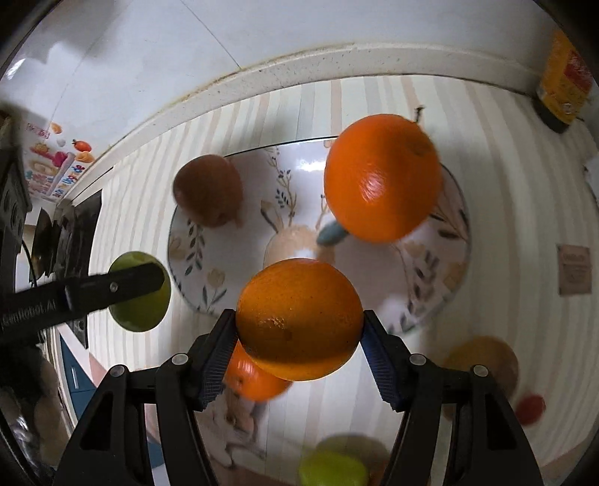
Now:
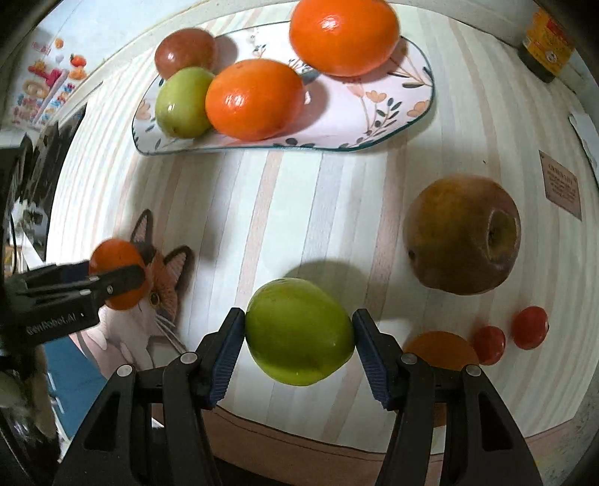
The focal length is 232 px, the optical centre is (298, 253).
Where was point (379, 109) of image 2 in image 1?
[418, 267]
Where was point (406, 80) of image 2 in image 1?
[442, 226]
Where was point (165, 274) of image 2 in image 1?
[238, 403]
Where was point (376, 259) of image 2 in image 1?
hidden
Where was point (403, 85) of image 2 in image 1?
[439, 232]
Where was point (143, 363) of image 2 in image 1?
[221, 458]
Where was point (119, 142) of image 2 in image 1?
hidden
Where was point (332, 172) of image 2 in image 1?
hidden
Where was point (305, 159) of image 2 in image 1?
hidden
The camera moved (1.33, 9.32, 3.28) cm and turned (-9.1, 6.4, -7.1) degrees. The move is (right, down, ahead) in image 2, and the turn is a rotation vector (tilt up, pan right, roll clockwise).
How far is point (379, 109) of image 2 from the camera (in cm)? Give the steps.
In image 1: (418, 267)
Lens distortion: too large to triangulate
Depth by eye: about 12.9 cm
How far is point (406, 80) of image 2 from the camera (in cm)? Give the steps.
In image 1: (442, 226)
Lens distortion: too large to triangulate
Depth by eye: about 11.8 cm
